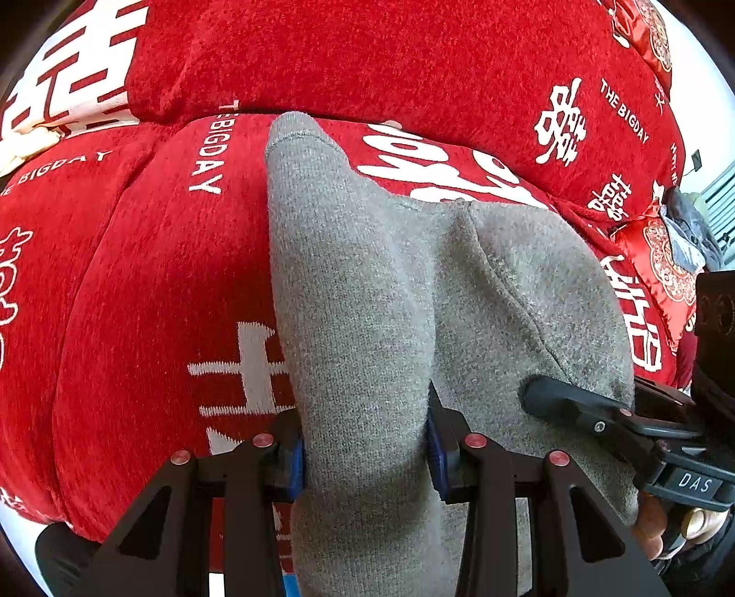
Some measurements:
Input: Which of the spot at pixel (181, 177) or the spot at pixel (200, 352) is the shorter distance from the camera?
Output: spot at pixel (200, 352)
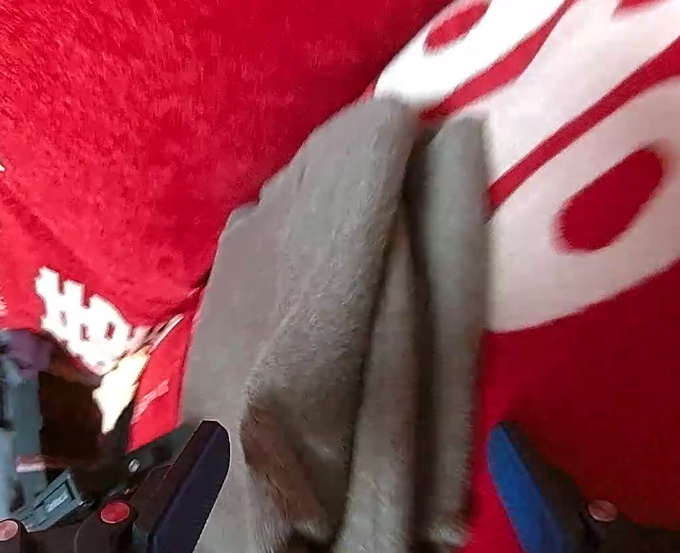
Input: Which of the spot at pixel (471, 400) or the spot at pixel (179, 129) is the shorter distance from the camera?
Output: spot at pixel (471, 400)
